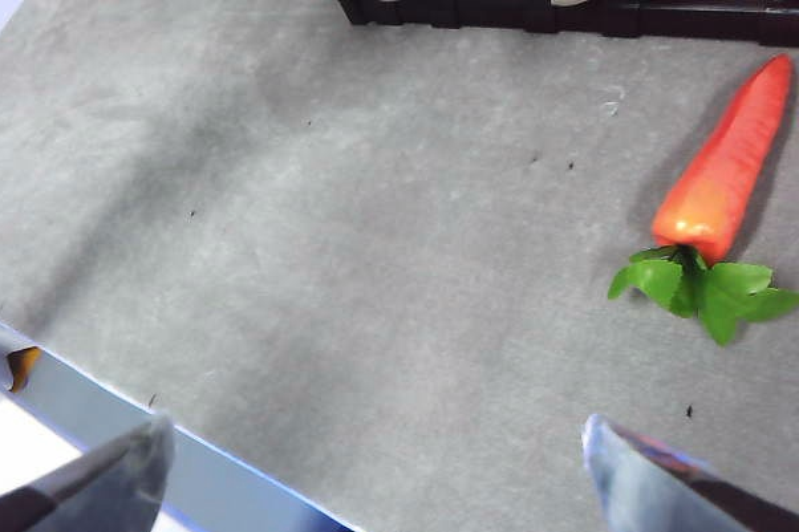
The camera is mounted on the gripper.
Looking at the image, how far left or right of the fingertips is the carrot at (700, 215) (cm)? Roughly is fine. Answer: right by 16
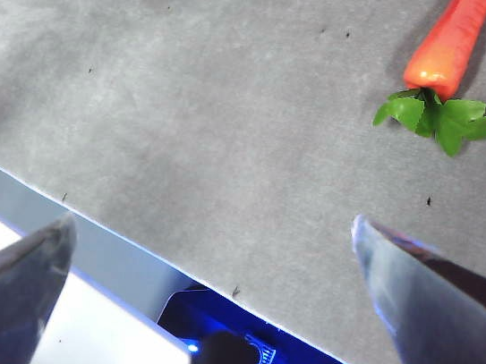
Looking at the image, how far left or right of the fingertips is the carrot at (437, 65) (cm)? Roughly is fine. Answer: right by 16
